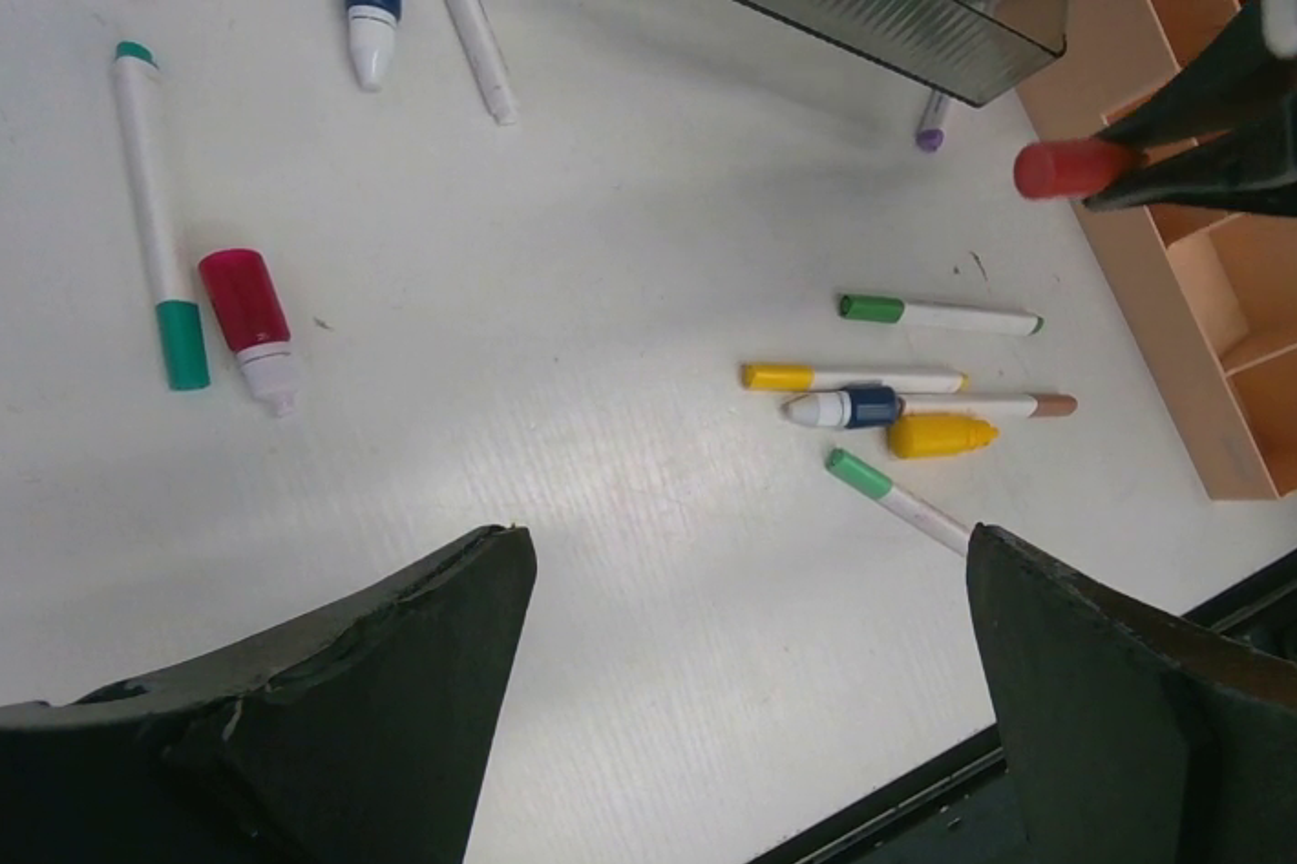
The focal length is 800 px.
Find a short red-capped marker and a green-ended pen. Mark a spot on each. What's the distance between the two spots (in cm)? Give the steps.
Short red-capped marker: pixel (232, 269), depth: about 27.4 cm
Green-ended pen: pixel (136, 77), depth: about 27.3 cm
Offset in the image plane: about 7.5 cm
Depth offset = 27.4 - 27.3 = 0.1 cm
Distance = sqrt(offset in the image plane^2 + depth offset^2) = sqrt(7.5^2 + 0.1^2) = 7.5 cm
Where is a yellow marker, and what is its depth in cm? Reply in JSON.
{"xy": [927, 433], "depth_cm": 38.6}
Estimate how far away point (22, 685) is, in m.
0.26
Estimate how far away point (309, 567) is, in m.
0.29
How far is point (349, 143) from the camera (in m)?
0.31
